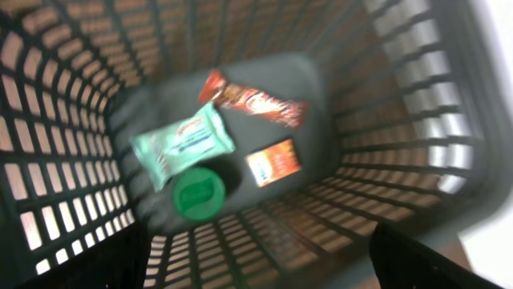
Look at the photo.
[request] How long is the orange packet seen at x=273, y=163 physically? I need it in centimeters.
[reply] Approximately 7 cm.
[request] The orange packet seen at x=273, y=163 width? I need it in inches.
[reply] Approximately 2 in.
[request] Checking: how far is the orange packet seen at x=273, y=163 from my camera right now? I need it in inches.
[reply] Approximately 16 in.
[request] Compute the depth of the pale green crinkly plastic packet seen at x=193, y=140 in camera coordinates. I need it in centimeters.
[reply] Approximately 38 cm.
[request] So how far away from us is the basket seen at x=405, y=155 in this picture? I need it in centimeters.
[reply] Approximately 33 cm.
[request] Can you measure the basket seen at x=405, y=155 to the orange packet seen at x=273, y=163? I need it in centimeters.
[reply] Approximately 18 cm.
